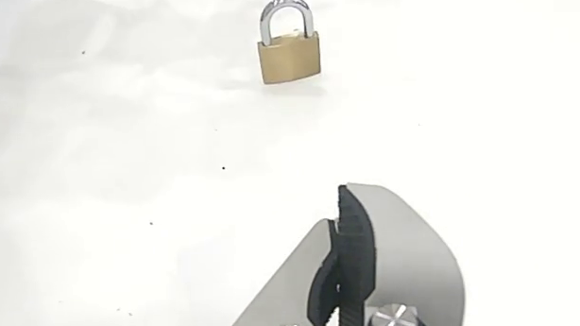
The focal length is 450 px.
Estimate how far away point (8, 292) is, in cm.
25.0
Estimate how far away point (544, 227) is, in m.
0.265
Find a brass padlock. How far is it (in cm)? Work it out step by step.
Pixel: (288, 57)
Opposite edges: (259, 43), (316, 34)
Size in pixels = √((316 − 259)² + (43 − 34)²) = 58 px
Physical size ≈ 4.3 cm
Depth = focal length × physical size / size in pixels = 450 × 4.3 / 58 = 33.4 cm
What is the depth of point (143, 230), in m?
0.271
